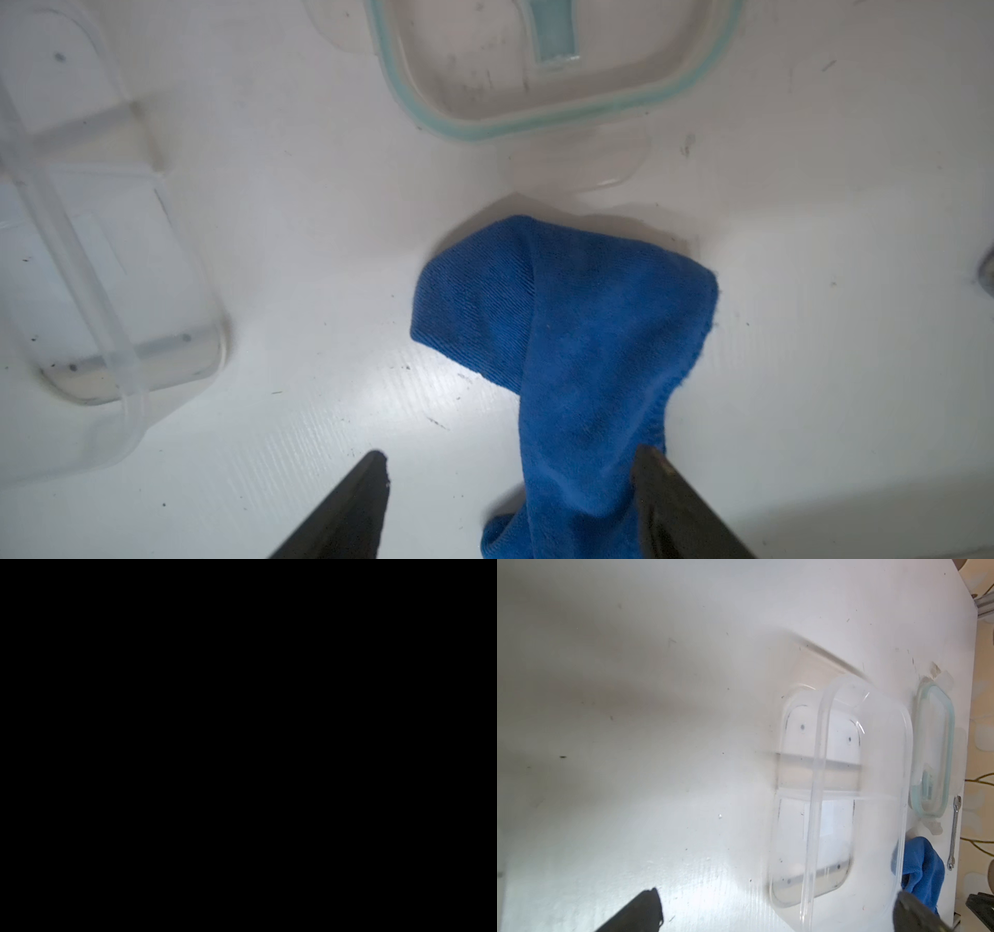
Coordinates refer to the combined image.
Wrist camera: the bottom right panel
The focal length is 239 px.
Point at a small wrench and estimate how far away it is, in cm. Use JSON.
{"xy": [954, 834], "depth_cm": 52.3}
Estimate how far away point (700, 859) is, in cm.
16.6
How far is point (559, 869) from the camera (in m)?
0.120
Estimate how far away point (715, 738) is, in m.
0.168
